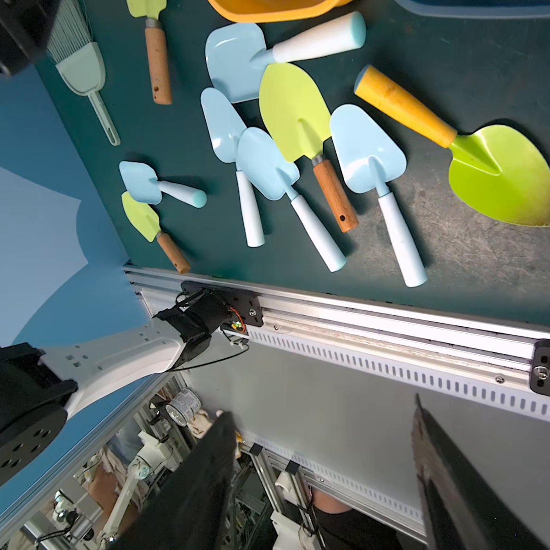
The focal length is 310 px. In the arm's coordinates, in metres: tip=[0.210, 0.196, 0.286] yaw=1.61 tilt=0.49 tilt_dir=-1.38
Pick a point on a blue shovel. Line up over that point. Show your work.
Blue shovel: at (370, 155)
Where the gripper would land: (455, 180)
Offset right in the picture ≈ -0.087 m
Offset up in the picture ≈ 0.014 m
Picture right, in the arm's axes = (cos(yaw), sin(yaw)) = (cos(1.61), sin(1.61)) = (-0.039, 0.999)
Picture up, in the arm's axes = (-sin(yaw), cos(yaw)) = (-0.999, -0.039)
Move = offset right · picture right + offset up · picture up = -0.087 · (-0.039, 0.999) + 0.014 · (-0.999, -0.039) = (-0.011, -0.087) m
New position = tip + move = (0.210, 0.196) + (-0.011, -0.087) = (0.199, 0.109) m
Length of the move = √((-0.011)² + (-0.087)²) = 0.088 m
Already lined up (within 0.02 m)? 0.088 ≥ 0.02, so no
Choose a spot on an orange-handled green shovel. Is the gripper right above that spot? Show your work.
Orange-handled green shovel: at (501, 178)
Where the gripper would land: (455, 180)
Offset right in the picture ≈ 0.038 m
Offset up in the picture ≈ 0.007 m
Picture right, in the arm's axes = (cos(yaw), sin(yaw)) = (cos(1.61), sin(1.61)) = (-0.039, 0.999)
Picture up, in the arm's axes = (-sin(yaw), cos(yaw)) = (-0.999, -0.039)
Move = offset right · picture right + offset up · picture up = 0.038 · (-0.039, 0.999) + 0.007 · (-0.999, -0.039) = (-0.008, 0.038) m
New position = tip + move = (0.210, 0.196) + (-0.008, 0.038) = (0.202, 0.234) m
Length of the move = √((-0.008)² + 0.038²) = 0.039 m
Lined up (within 0.02 m)? 0.039 ≥ 0.02, so no
